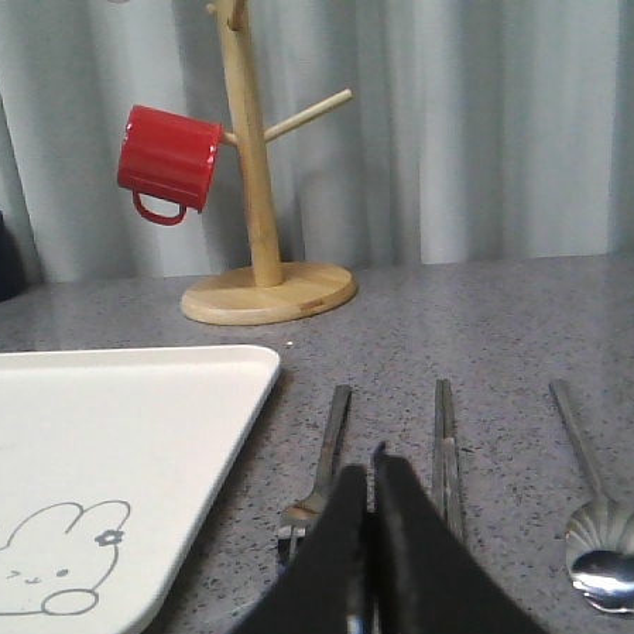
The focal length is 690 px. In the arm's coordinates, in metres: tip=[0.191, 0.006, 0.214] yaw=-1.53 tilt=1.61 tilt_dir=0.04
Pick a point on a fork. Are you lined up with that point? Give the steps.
Fork: pixel (300, 516)
Where the gripper would land if lowered vertically: below the picture
Gap right in the picture ≈ -0.036 m
Gap up in the picture ≈ 0.137 m
Picture right, in the arm's axes = (cos(yaw), sin(yaw)) = (cos(-1.53), sin(-1.53)) = (0.041, -0.999)
Picture up, in the arm's axes = (-sin(yaw), cos(yaw)) = (0.999, 0.041)
Move = gap right * picture right + gap up * picture up = -0.036 * (0.041, -0.999) + 0.137 * (0.999, 0.041) = (0.135, 0.042) m
Goal = tip + move = (0.191, 0.006) + (0.135, 0.042) = (0.326, 0.048) m
Length of the move = sqrt(0.135^2 + 0.042^2) = 0.141 m
Lined up (within 0.02 m)? 0.141 >= 0.02, so no
